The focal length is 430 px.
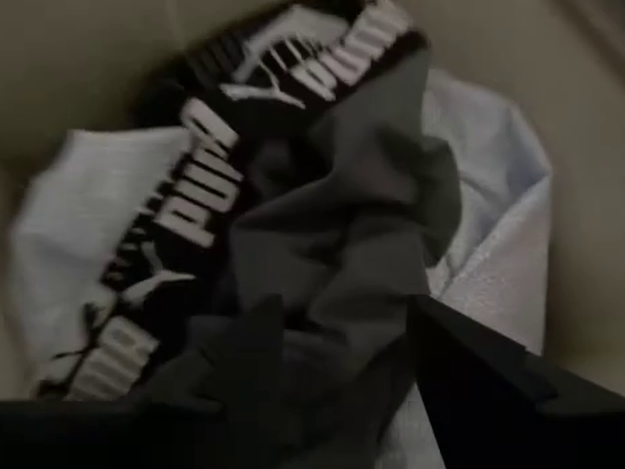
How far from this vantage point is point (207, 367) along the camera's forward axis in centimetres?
6.7

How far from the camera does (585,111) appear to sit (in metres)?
0.204

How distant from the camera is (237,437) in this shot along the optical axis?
6.4cm

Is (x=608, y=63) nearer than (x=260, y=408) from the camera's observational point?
No

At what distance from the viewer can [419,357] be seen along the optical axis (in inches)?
3.84

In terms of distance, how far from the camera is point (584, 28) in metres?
0.189

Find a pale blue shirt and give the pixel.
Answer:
(481,249)

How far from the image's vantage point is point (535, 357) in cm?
7.2

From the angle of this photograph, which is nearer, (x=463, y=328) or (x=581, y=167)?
(x=463, y=328)

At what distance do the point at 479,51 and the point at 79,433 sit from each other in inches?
9.85

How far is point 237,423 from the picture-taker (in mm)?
64

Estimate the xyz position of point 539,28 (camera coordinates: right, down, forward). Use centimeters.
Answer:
(10.6, -9.6, 20.3)

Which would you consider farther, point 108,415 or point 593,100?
point 593,100

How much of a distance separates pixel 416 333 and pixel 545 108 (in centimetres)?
17.2

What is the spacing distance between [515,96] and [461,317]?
0.178m

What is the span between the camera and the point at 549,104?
21.5 centimetres

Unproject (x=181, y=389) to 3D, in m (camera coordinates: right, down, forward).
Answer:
(-0.018, 0.022, 0.060)
